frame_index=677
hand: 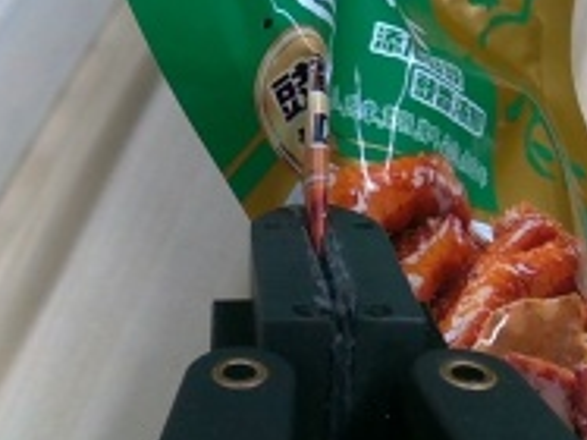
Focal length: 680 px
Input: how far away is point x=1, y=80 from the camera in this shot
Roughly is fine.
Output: Roughly 18 cm
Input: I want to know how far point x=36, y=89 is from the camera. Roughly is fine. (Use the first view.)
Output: Roughly 21 cm
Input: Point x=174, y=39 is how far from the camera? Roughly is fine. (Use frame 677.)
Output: Roughly 13 cm
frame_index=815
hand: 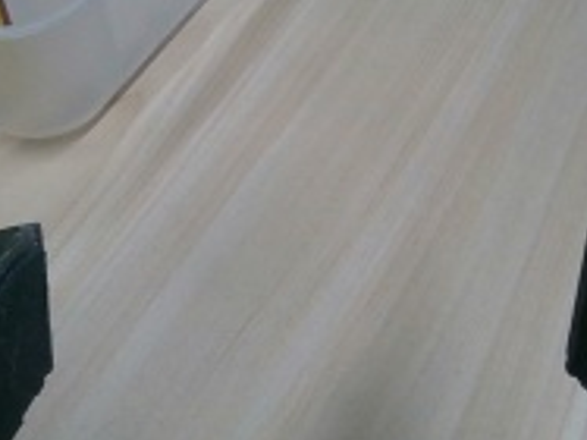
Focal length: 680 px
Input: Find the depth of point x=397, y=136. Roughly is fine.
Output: Roughly 22 cm
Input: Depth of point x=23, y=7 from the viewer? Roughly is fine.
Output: Roughly 20 cm
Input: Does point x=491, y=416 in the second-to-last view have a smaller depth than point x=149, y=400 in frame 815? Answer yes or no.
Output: Yes
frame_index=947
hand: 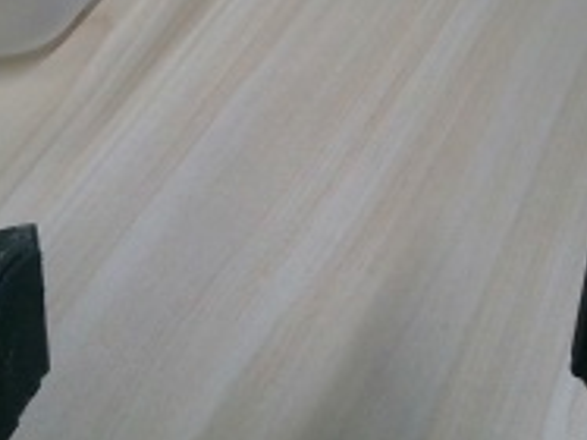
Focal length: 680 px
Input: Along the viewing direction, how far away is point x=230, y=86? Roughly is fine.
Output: Roughly 19 cm
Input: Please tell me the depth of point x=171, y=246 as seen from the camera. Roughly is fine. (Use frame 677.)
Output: Roughly 20 cm
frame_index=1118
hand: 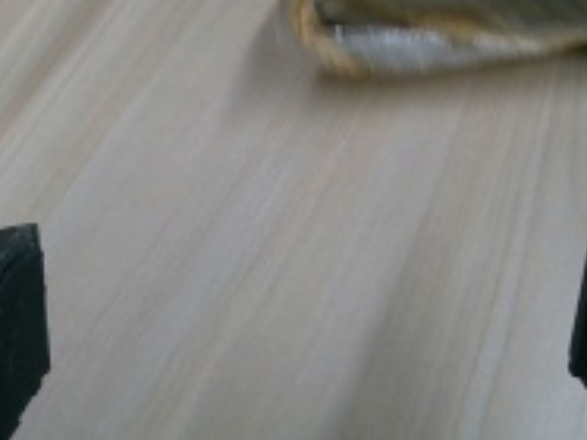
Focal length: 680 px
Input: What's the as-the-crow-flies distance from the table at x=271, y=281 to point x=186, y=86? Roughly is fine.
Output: Roughly 6 cm
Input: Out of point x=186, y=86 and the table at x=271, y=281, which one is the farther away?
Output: Point x=186, y=86
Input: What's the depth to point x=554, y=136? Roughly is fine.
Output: Roughly 19 cm
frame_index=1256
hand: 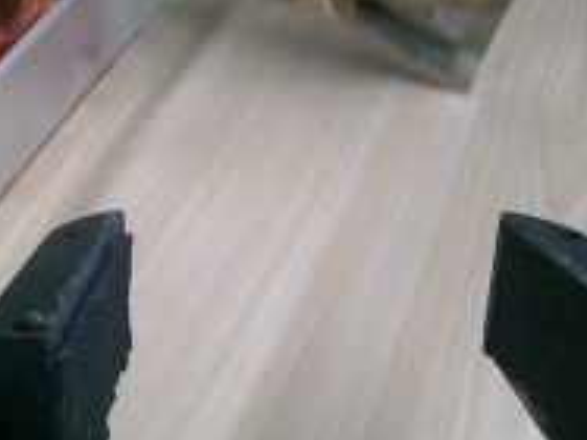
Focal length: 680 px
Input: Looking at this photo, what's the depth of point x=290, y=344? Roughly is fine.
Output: Roughly 20 cm
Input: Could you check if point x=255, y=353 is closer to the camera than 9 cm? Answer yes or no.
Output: No
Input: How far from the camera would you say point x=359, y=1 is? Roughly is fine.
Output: Roughly 25 cm
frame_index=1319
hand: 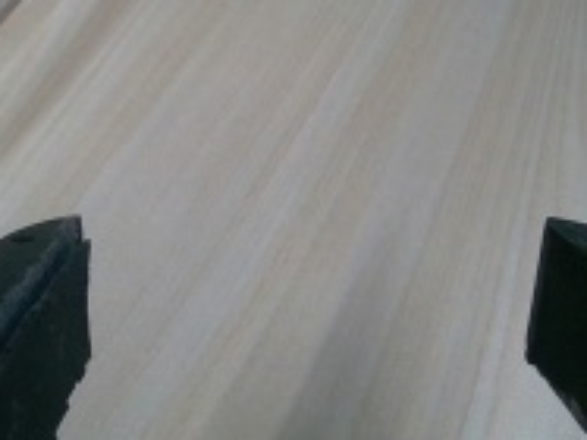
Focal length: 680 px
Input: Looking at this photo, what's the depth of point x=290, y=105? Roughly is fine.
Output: Roughly 19 cm
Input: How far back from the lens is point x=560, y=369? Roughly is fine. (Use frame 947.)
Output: Roughly 16 cm
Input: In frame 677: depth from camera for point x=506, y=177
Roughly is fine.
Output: Roughly 15 cm
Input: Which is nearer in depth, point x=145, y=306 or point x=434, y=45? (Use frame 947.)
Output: Point x=145, y=306
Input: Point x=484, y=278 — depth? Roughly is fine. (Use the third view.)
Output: Roughly 17 cm
